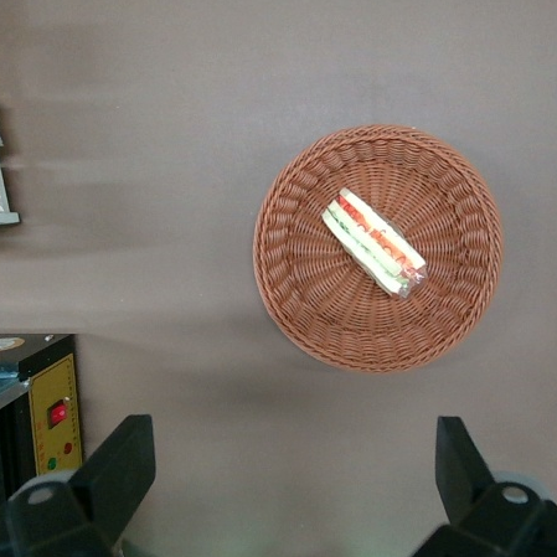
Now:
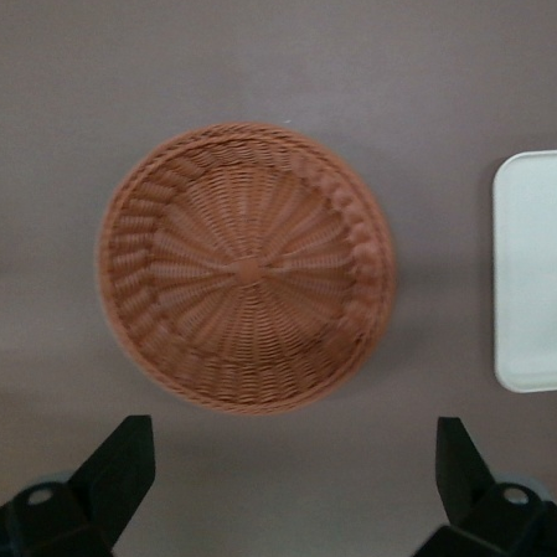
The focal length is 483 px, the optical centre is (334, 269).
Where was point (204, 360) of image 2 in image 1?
[327, 326]
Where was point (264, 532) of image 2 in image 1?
[361, 486]
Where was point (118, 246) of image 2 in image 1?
[272, 222]
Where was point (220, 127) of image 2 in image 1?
[371, 127]
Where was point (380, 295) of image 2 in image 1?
[489, 275]
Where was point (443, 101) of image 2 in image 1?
[543, 117]
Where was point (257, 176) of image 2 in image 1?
[387, 171]
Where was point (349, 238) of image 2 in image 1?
[460, 227]
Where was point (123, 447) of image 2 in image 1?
on the gripper
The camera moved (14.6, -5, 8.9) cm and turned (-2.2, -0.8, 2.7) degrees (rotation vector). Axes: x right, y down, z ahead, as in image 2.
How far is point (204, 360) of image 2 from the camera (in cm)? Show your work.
Same point in image 1: (327, 326)
Lens distortion: small
Without the rotation = (327, 326) rotated by (2.2, 0.8, -2.7) degrees = (336, 307)
Disparity in x = 336 − 204 = 132 px
Pixels from centre = 336 − 334 = 2 px
Depth = (focal length × move right − pixels from centre × move ahead) ÷ disparity = (483 × 14.6 − 2 × 8.9) ÷ 132 = (7051.8 − 17.8) ÷ 132 = 7034 ÷ 132 = 53.3 cm
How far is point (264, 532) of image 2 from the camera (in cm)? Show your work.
Same point in image 1: (361, 486)
Lens distortion: small
Without the rotation = (361, 486) rotated by (2.2, 0.8, -2.7) degrees = (377, 463)
Disparity in x = 377 − 264 = 113 px
Pixels from centre = 377 − 334 = 43 px
Depth = (focal length × move right − pixels from centre × move ahead) ÷ disparity = (483 × 14.6 − 43 × 8.9) ÷ 113 = (7051.8 − 382.7) ÷ 113 = 6669.1 ÷ 113 = 59.0 cm
